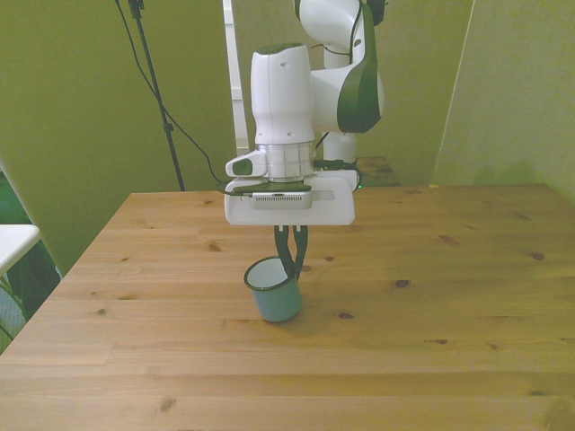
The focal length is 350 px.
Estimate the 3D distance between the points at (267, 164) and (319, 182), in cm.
7.9
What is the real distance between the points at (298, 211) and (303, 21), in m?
0.38
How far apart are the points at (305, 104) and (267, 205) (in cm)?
15.6
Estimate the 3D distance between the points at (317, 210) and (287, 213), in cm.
4.6
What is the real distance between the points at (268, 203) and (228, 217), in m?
0.07
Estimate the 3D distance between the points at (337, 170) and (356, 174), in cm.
2.8
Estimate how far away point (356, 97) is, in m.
0.49
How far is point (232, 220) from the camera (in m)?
0.55
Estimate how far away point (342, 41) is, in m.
0.63
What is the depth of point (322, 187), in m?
0.51
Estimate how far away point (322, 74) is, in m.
0.52
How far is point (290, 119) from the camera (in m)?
0.47
